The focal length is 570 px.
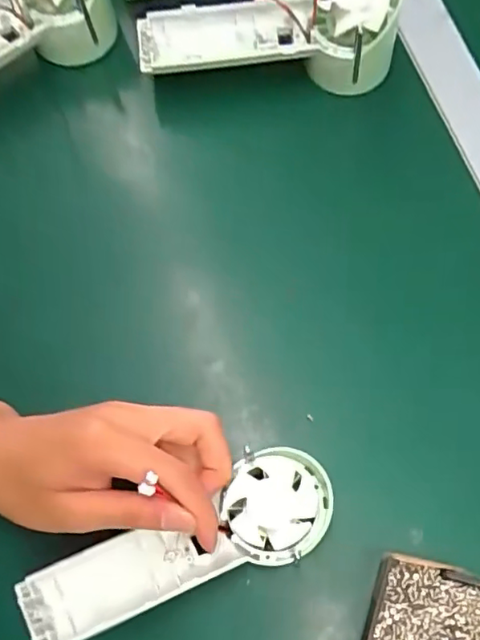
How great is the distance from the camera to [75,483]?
0.934ft

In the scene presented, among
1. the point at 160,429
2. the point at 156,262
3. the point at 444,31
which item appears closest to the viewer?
the point at 160,429

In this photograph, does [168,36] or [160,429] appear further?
[168,36]

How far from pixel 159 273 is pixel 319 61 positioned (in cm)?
23.6

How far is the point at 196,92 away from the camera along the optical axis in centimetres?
47.6

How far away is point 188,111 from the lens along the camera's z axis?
1.609 ft

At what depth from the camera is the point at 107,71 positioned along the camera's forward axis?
0.480 metres

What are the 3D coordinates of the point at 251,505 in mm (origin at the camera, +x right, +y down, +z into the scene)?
(7, 102, 294)

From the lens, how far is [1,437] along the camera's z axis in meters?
0.312

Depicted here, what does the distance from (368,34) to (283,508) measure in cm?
32.2

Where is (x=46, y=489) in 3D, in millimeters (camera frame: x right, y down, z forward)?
(-96, 89, 289)

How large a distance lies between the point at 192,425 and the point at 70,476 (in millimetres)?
66

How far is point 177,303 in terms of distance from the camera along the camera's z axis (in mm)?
614

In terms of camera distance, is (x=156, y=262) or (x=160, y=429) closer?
(x=160, y=429)

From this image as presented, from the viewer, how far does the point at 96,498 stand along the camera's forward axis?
28.6 cm

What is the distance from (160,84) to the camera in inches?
18.62

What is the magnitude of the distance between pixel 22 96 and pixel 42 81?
0.72 inches

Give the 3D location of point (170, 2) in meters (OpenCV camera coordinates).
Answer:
(-0.039, -0.193, 0.460)

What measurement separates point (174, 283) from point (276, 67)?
218 mm

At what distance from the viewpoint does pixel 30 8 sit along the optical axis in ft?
1.554

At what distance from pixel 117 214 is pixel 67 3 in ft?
0.476

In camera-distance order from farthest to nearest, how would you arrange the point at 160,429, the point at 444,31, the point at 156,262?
the point at 156,262, the point at 444,31, the point at 160,429

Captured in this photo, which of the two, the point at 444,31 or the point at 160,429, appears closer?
the point at 160,429
